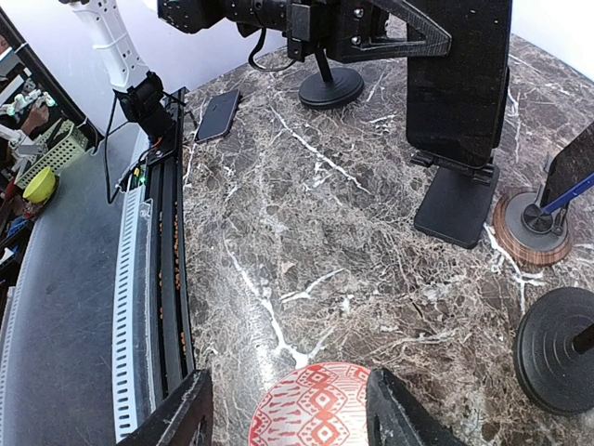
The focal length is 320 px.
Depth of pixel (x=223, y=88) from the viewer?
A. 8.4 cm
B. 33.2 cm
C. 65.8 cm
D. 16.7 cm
C
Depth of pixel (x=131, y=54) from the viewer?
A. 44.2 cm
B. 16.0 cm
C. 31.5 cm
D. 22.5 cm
A
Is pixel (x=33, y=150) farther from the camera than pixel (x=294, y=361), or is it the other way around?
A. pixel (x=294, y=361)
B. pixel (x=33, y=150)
B
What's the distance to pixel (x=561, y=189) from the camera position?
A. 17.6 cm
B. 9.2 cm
A
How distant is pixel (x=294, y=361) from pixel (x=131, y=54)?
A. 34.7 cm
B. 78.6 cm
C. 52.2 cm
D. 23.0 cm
C
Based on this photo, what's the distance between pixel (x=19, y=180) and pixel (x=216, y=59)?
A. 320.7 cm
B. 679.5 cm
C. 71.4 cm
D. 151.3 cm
C
